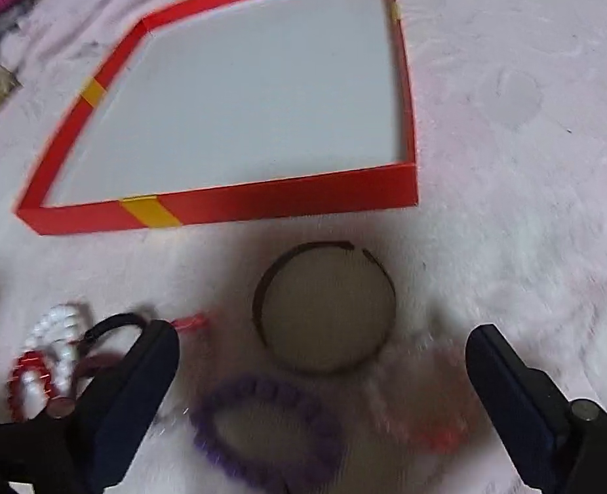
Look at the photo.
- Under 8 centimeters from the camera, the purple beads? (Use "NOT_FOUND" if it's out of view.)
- no
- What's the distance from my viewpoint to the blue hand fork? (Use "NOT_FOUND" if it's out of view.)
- NOT_FOUND
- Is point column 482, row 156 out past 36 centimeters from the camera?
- no
